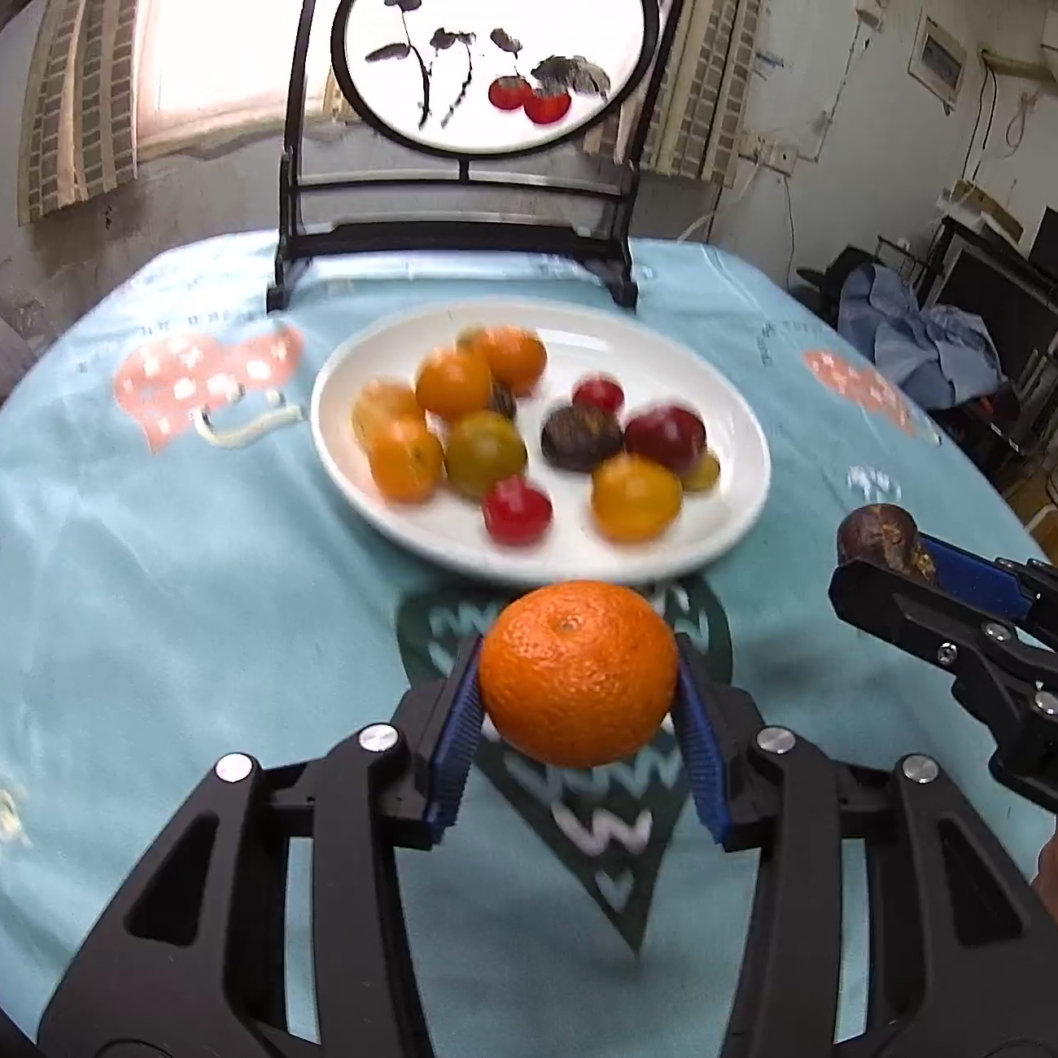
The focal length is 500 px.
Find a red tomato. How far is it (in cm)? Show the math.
Position in the image: (518, 512)
Endpoints: (491, 488), (539, 536)
Size in pixels = sqrt((539 - 491)^2 + (536 - 488)^2) = 68 px
Actual size ≈ 2.9 cm
Distance = focal length * actual size / size in pixels = 500 * 2.9 / 68 = 21.3 cm
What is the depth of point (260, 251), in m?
0.454
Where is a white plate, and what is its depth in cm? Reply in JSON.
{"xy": [654, 369], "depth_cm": 34.7}
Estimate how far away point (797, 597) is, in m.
0.243
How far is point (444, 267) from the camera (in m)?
0.470
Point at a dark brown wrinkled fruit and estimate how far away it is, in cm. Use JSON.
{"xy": [880, 534], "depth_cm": 12.2}
